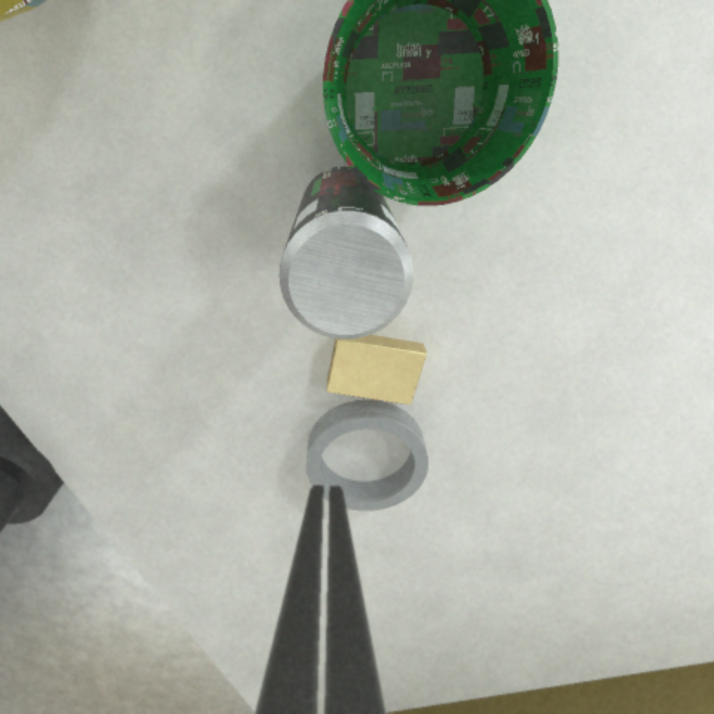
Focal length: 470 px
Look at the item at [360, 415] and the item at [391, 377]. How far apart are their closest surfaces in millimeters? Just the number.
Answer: 11
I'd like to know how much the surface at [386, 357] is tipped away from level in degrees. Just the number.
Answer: 0
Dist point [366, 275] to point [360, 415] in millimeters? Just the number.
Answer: 187
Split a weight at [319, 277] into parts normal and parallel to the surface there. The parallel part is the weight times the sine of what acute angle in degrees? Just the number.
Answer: 0
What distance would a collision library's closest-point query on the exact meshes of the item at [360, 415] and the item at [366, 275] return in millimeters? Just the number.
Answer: 120
